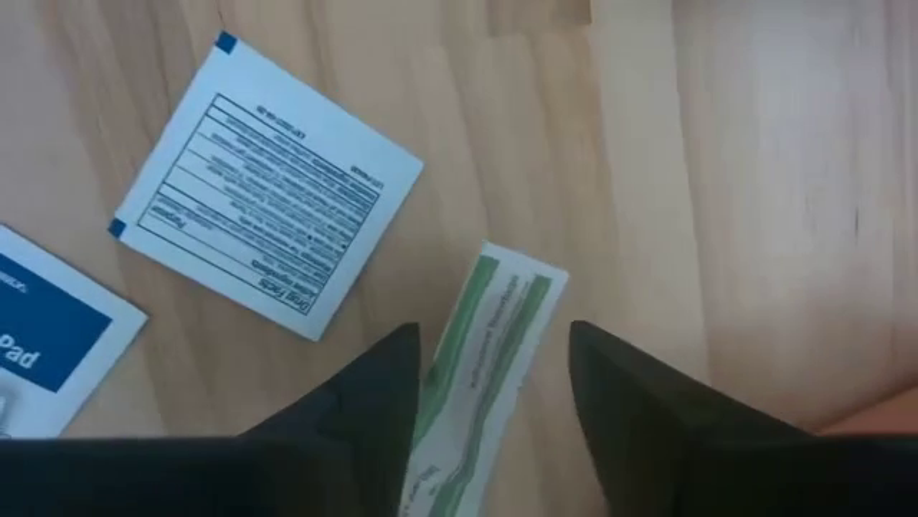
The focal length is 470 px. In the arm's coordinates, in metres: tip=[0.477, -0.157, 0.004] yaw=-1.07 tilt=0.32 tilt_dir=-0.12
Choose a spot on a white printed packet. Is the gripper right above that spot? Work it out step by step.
White printed packet: pixel (266, 201)
Spot straight below the gripper: (496, 336)
Error right in the picture ≈ -0.052 m
Error up in the picture ≈ 0.032 m
Picture right, in the arm's axes = (cos(yaw), sin(yaw)) = (cos(-1.07), sin(-1.07)) = (0.480, -0.877)
Picture up, in the arm's axes = (-sin(yaw), cos(yaw)) = (0.877, 0.480)
Move = error right × picture right + error up × picture up = -0.052 × (0.480, -0.877) + 0.032 × (0.877, 0.480) = (0.003, 0.061) m
New position = tip + move = (0.477, -0.157) + (0.003, 0.061) = (0.480, -0.096) m
Length of the move = √(0.003² + 0.061²) = 0.061 m
Lined up (within 0.02 m)? 0.061 ≥ 0.02, so no
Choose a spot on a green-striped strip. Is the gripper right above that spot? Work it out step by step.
Green-striped strip: pixel (485, 352)
Spot straight below the gripper: (496, 336)
Error right in the picture ≈ -0.002 m
Error up in the picture ≈ -0.004 m
Picture right, in the arm's axes = (cos(yaw), sin(yaw)) = (cos(-1.07), sin(-1.07)) = (0.480, -0.877)
Picture up, in the arm's axes = (-sin(yaw), cos(yaw)) = (0.877, 0.480)
Move = error right × picture right + error up × picture up = -0.002 × (0.480, -0.877) + (-0.004) × (0.877, 0.480) = (-0.004, 0.000) m
New position = tip + move = (0.477, -0.157) + (-0.004, 0.000) = (0.473, -0.157) m
Length of the move = √((-0.004)² + 0.000²) = 0.004 m
Lined up (within 0.02 m)? 0.004 < 0.02, so yes
